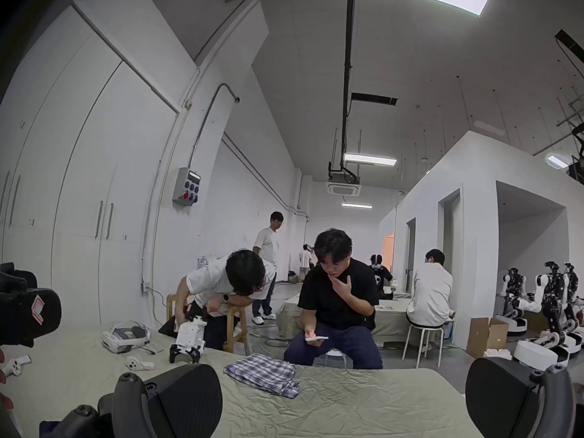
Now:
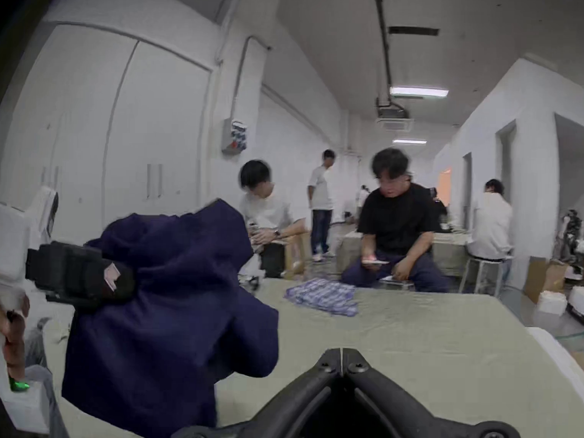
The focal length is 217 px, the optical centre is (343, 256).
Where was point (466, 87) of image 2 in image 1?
[415, 156]
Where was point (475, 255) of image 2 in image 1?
[416, 323]
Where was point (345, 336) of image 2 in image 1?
[285, 420]
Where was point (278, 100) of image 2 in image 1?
[237, 153]
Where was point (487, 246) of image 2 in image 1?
[427, 313]
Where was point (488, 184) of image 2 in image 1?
[428, 255]
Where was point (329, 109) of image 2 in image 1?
[284, 168]
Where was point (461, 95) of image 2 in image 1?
[410, 163]
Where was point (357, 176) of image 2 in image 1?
[303, 235]
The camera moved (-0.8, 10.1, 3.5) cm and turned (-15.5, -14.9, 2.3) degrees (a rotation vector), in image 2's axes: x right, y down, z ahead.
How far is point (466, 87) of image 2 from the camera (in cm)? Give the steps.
Same point in image 1: (415, 156)
Lens distortion: too large to triangulate
Estimated depth ≈ 520.4 cm
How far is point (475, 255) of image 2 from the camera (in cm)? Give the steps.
Same point in image 1: (416, 323)
Lens distortion: too large to triangulate
Estimated depth ≈ 179.7 cm
